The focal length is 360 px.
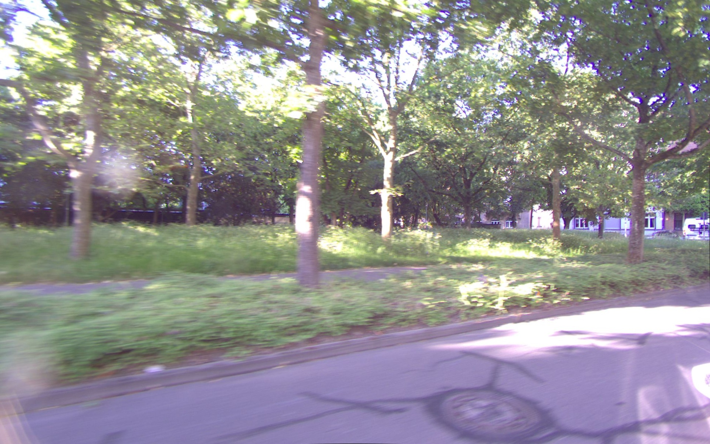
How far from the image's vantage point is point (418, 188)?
27953 millimetres

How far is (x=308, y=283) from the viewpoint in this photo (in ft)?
19.6

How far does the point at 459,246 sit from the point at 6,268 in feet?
45.3

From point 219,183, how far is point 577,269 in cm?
2182

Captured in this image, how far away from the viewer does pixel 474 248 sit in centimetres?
1491

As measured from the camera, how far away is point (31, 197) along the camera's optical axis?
21561 millimetres

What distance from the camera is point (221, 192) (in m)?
24.4

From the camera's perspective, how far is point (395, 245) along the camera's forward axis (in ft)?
43.2

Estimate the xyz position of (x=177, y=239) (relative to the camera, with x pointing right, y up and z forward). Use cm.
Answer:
(-558, -45, 1128)

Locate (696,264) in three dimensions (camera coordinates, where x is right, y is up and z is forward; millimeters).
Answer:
(10230, -1168, 11008)

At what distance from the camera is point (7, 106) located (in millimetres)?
17435

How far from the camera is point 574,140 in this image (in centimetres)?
1267

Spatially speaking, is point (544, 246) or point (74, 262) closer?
point (74, 262)

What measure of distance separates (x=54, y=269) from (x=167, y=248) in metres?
2.65

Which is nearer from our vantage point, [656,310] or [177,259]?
[656,310]

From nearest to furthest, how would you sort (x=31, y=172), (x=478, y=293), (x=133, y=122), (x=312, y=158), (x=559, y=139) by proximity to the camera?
(x=312, y=158), (x=478, y=293), (x=559, y=139), (x=133, y=122), (x=31, y=172)

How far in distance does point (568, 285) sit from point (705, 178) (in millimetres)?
16682

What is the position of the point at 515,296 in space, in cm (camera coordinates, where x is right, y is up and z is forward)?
(295, -128, 680)

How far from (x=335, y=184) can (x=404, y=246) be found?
7383mm

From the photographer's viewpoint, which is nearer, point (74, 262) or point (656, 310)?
point (656, 310)

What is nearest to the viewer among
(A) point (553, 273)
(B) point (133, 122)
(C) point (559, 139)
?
(A) point (553, 273)

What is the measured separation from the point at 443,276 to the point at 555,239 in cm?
1192

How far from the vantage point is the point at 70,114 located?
16.5 m
